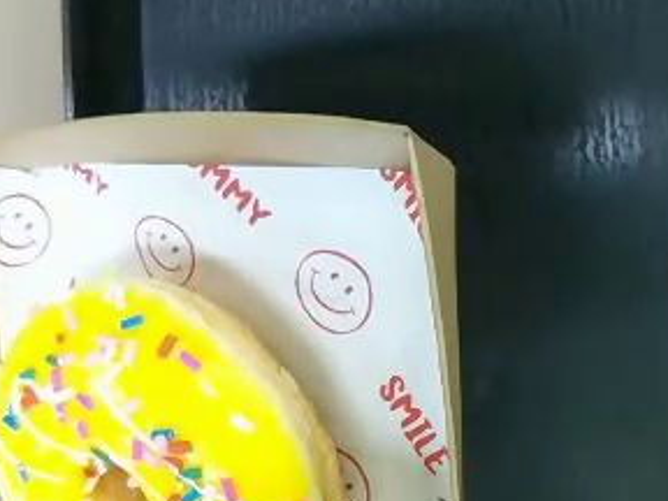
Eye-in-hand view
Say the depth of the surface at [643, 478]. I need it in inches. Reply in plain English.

About 11.7 inches.

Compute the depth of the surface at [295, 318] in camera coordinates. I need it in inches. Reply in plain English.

It's 6.0 inches away.

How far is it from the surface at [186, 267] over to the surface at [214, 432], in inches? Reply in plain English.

About 1.3 inches, straight-line.

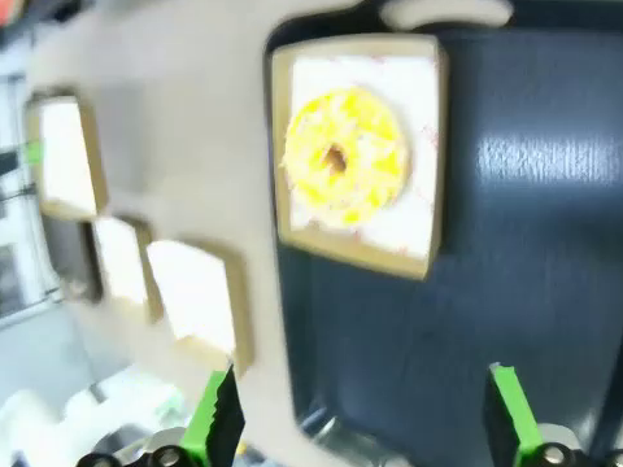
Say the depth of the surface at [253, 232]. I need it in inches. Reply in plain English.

About 17.5 inches.

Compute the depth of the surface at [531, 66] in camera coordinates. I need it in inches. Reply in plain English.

It's 9.3 inches away.

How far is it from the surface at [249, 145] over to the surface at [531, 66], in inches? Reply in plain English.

About 9.9 inches, straight-line.

